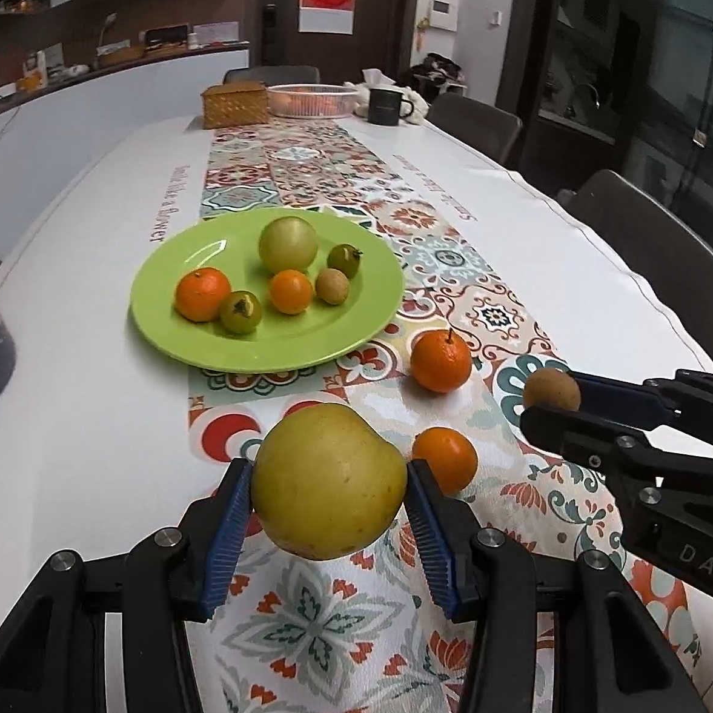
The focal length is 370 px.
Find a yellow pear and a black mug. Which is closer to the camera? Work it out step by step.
Yellow pear: at (327, 481), depth ≈ 9.9 cm
Black mug: at (388, 103), depth ≈ 74.2 cm
Depths: 9.9 < 74.2
Closer: yellow pear
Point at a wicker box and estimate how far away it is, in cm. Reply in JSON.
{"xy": [229, 103], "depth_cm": 69.0}
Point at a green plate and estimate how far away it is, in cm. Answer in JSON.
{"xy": [307, 339], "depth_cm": 24.5}
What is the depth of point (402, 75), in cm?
172.8
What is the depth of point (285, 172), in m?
0.497
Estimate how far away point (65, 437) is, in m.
0.200
